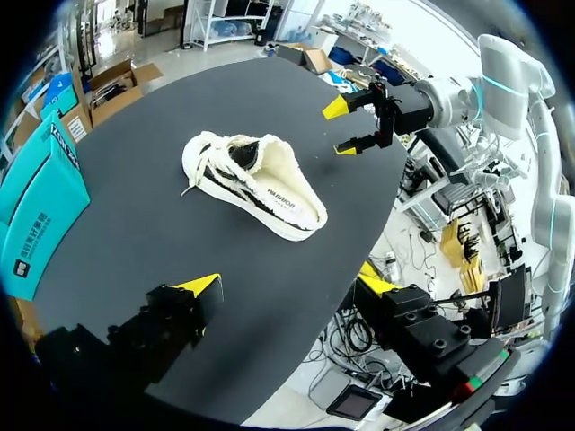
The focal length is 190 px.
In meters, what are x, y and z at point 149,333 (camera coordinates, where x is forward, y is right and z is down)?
(0.045, -0.052, 0.046)

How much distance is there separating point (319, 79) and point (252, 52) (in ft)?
8.368

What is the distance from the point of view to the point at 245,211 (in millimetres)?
304

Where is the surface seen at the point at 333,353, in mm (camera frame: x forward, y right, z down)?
(800, 242, 779)

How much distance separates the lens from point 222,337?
0.213 metres

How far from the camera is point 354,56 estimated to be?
9.619ft

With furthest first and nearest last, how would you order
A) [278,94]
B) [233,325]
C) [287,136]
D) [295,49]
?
[295,49] > [278,94] > [287,136] > [233,325]

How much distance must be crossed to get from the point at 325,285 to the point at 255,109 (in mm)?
418

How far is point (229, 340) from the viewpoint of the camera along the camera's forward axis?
214 millimetres

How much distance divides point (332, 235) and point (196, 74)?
1.993ft

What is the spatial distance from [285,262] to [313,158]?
23.1cm

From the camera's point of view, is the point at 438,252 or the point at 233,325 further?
the point at 438,252

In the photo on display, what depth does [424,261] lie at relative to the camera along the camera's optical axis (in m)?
1.439

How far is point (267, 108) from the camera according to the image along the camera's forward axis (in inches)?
17.01

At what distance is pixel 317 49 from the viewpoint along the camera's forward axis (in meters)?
1.126

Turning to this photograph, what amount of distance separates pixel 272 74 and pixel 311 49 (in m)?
0.998

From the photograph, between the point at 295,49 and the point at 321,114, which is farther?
the point at 295,49

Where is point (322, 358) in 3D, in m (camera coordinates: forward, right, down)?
(0.778, 0.176, 0.794)

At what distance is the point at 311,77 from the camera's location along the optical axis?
60.3cm

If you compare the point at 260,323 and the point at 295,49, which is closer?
the point at 260,323

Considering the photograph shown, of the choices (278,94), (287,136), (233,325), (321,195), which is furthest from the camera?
(278,94)

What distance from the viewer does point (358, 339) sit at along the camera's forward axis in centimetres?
86.2

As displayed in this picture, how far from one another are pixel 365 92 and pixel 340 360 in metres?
1.158
